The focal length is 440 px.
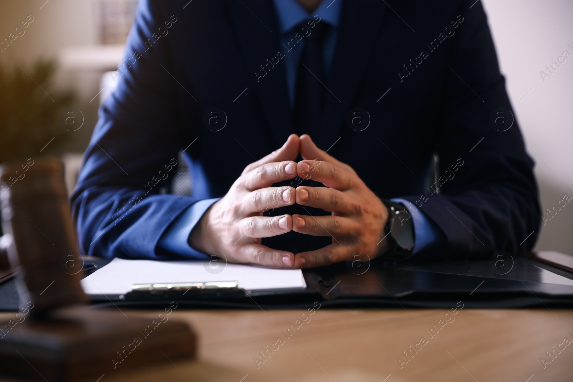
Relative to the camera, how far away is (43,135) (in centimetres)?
239

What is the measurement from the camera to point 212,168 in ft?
3.55

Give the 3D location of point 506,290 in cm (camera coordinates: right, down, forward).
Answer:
(24, 11, 49)

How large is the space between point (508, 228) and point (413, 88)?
41cm

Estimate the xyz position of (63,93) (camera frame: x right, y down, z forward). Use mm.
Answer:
(-1356, -591, 2652)

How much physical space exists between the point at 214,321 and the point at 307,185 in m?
0.60

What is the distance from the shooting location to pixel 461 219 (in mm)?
770

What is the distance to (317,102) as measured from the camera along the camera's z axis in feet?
3.32

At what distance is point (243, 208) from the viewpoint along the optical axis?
0.71m

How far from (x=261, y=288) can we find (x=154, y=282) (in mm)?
143

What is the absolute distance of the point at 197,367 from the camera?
0.32 metres

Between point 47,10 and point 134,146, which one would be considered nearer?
point 134,146

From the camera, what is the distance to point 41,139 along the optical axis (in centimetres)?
237

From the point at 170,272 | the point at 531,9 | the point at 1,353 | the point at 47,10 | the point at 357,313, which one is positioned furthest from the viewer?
the point at 47,10

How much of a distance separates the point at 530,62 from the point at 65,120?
8.38 ft

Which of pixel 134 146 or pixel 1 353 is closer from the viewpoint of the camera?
pixel 1 353

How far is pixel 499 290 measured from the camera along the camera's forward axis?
1.59ft

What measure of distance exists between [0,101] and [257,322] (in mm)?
2548

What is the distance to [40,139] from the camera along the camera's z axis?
236cm

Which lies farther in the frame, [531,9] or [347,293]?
[531,9]

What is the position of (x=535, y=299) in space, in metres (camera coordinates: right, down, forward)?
(0.27, 0.12, 0.48)

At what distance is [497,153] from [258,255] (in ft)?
2.01

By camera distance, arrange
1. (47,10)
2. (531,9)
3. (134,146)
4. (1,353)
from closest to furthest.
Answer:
(1,353) < (134,146) < (531,9) < (47,10)
